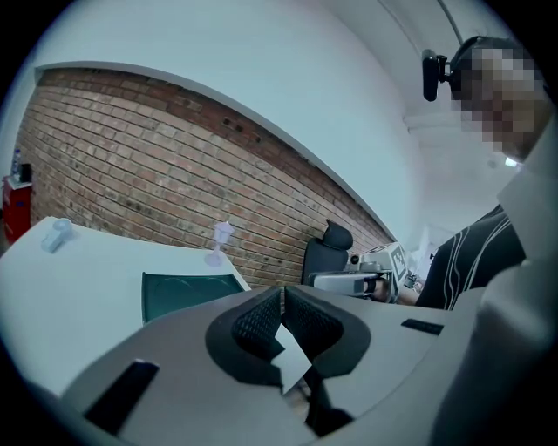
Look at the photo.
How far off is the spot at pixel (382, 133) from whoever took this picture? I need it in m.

0.826

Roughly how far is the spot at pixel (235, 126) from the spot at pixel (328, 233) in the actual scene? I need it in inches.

30.2

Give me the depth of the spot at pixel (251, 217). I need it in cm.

73.3

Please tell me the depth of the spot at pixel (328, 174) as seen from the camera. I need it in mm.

792

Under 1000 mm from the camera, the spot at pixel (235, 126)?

yes

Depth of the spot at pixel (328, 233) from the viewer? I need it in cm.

73.5

